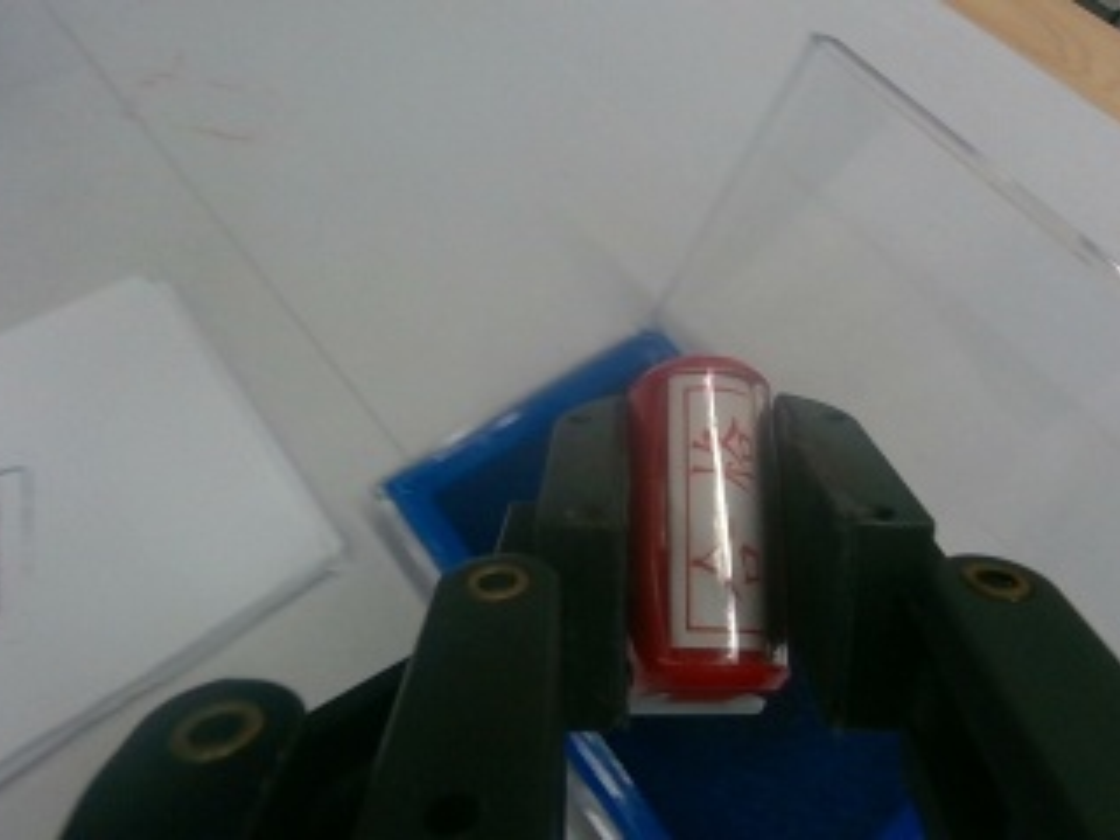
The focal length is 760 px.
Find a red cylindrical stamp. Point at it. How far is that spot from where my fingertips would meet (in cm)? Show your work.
Where the fingertips would meet: pixel (691, 477), depth ≈ 11.2 cm
Red cylindrical stamp: pixel (708, 656), depth ≈ 8.9 cm
Forward = object depth - fingertip depth = 8.9 - 11.2 = -2.3 cm
Right of the fingertips ≈ 0.0 cm
Down from the fingertips ≈ 1.9 cm
Distance = √(forward² + right² + down²) = √((-2.3)² + 0.0² + 1.9²) = 3.0 cm
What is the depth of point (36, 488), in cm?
18.0
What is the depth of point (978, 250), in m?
0.199
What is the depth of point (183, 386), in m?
0.198
